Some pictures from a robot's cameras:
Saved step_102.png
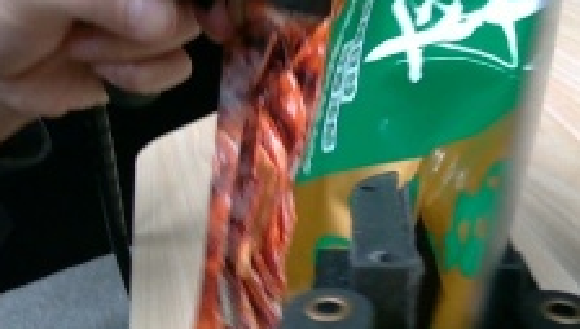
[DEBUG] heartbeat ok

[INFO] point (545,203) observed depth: 26.2 centimetres
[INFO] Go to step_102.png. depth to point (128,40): 21.1 centimetres
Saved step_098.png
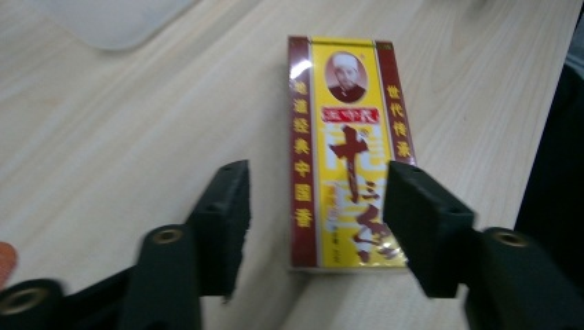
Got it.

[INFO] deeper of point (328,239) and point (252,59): Point (252,59)
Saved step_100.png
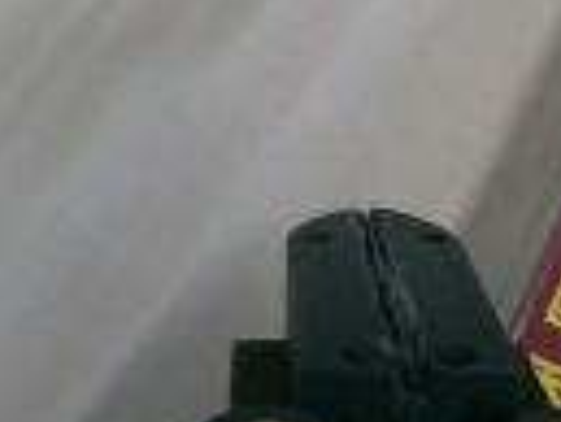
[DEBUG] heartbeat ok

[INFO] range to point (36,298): 12.8 centimetres
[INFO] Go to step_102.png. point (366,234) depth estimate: 7.9 centimetres
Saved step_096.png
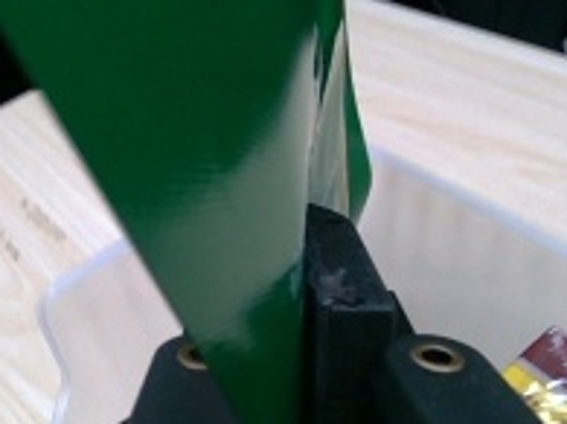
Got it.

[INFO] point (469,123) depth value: 38.2 centimetres
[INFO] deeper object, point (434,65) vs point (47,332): Point (434,65)
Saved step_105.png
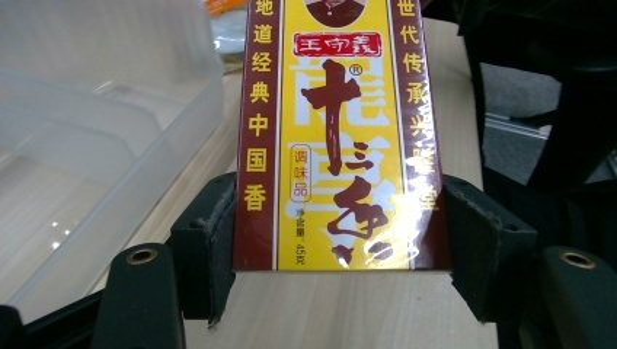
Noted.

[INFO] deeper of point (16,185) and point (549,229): Point (549,229)
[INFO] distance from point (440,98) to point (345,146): 27.9 centimetres
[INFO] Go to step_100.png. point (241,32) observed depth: 14.4 centimetres
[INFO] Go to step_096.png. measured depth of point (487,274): 21.5 centimetres
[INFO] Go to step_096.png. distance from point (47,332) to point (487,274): 14.5 centimetres
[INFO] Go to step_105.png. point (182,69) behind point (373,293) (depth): 8.3 centimetres
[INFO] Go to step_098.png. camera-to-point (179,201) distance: 14.6 centimetres
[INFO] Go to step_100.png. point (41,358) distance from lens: 12.5 centimetres
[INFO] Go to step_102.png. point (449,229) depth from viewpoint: 8.0 centimetres
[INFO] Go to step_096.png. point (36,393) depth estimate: 27.3 centimetres
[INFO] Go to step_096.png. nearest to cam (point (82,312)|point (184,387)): Point (184,387)
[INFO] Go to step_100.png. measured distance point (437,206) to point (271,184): 2.4 centimetres
